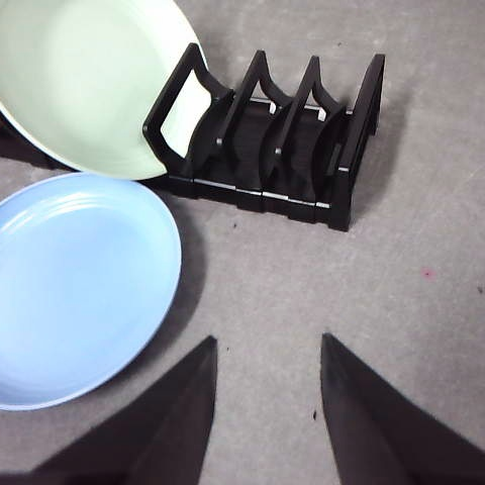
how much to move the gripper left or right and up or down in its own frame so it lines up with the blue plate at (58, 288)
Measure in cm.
left by 16.8 centimetres / down by 9.6 centimetres
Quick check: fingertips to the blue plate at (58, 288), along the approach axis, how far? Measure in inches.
8.9 inches
